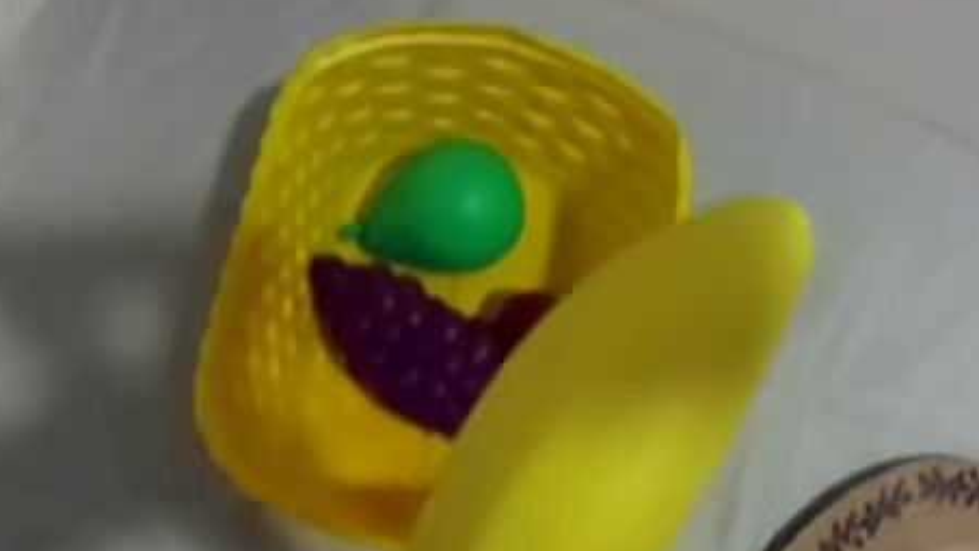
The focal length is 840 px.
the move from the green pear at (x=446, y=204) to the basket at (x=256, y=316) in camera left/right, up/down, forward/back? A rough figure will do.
left by 9 centimetres; down by 6 centimetres; back by 4 centimetres
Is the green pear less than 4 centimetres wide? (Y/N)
N
